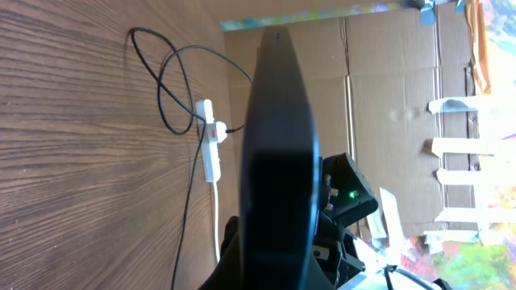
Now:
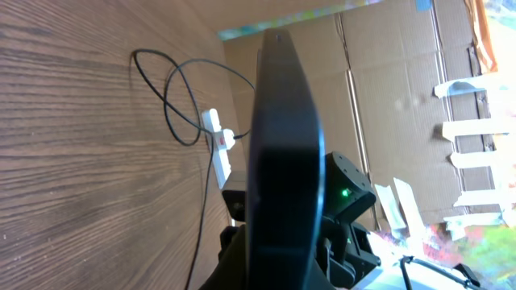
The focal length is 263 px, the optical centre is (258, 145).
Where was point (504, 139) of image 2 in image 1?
[489, 160]
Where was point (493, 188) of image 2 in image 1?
[473, 206]
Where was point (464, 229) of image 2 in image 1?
[442, 244]
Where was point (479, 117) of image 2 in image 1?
[468, 136]
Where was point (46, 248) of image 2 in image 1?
[12, 231]
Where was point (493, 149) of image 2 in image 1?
[478, 169]
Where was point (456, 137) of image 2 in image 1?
[444, 153]
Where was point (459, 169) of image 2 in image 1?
[444, 185]
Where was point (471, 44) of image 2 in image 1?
[468, 64]
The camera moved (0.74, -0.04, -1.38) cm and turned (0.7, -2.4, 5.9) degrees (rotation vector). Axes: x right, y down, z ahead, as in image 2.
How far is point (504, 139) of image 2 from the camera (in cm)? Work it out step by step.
Same point in image 1: (489, 160)
Lens distortion: small
Corrected for the turn = (489, 160) rotated by (-0.7, 2.4, -5.9) degrees = (510, 139)
Parallax in x = 510 - 504 = 6 px, too small to triangulate
Estimated depth ≈ 86.6 cm
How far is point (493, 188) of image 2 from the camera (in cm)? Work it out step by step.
Same point in image 1: (473, 206)
Lens distortion: small
Corrected for the turn = (473, 206) rotated by (-0.7, 2.4, -5.9) degrees = (498, 188)
Parallax in x = 498 - 493 = 5 px, too small to triangulate
Estimated depth ≈ 88.5 cm
